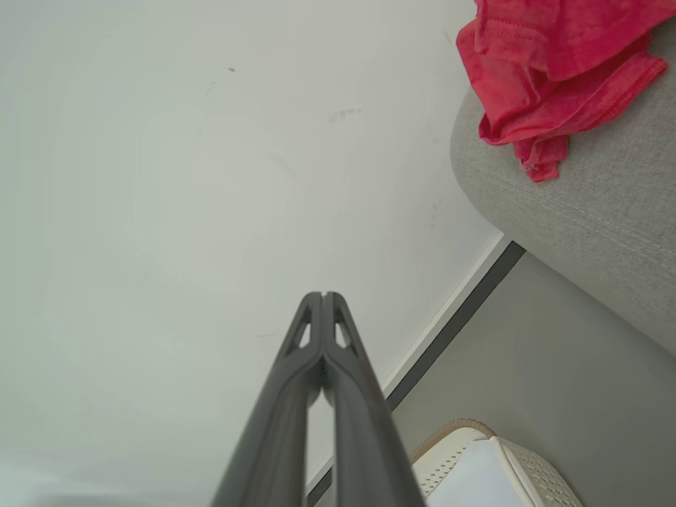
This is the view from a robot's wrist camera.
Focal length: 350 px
Question: What depth does the camera see the seat @ 639,210 at?
Answer: Around 19.1 cm

Question: Tell me how far into the scene the spot at pixel 432,228 sits, measured from the camera.
Answer: Around 62.6 cm

Question: depth of the clothing @ 547,64
Answer: Around 19.9 cm

Question: Guess how far the spot at pixel 405,47 is from the lens.
Answer: Around 50.3 cm

Question: Order the spot at pixel 496,339 and the spot at pixel 553,81 by distance to the camera: which is closest?
Answer: The spot at pixel 553,81

Question: How far is the spot at pixel 405,47 located from the clothing @ 547,64?
Answer: Around 35.6 cm

Question: distance camera the spot at pixel 17,145
Answer: Around 47.7 cm

